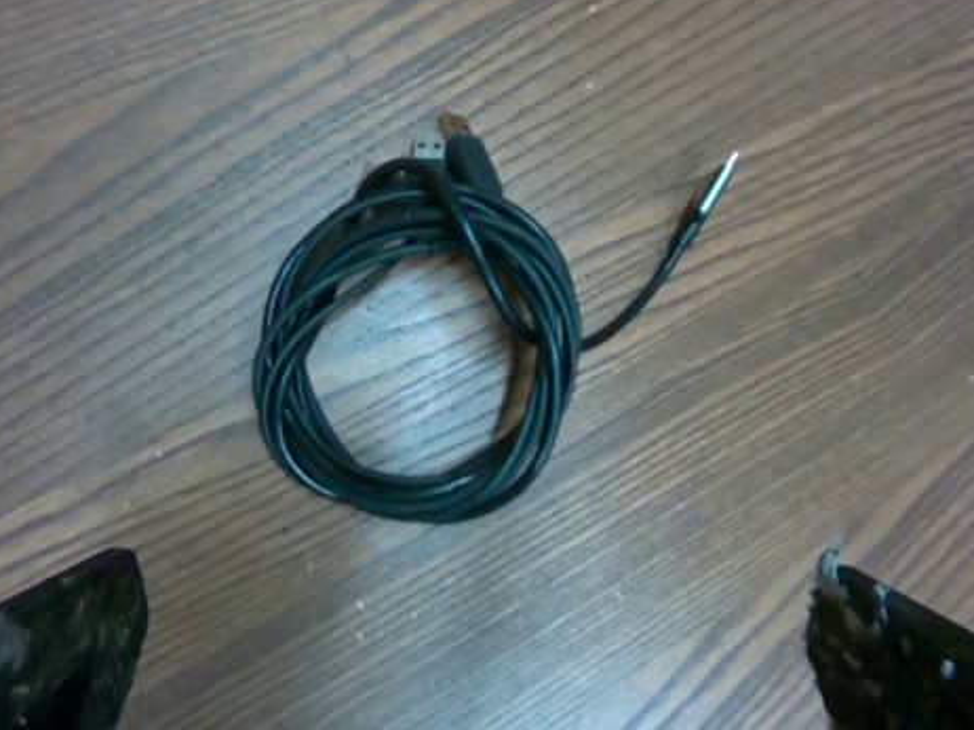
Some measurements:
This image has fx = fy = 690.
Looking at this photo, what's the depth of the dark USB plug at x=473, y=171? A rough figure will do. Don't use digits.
Twenty-five centimetres.
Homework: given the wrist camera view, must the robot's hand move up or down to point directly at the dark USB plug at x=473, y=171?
Up.
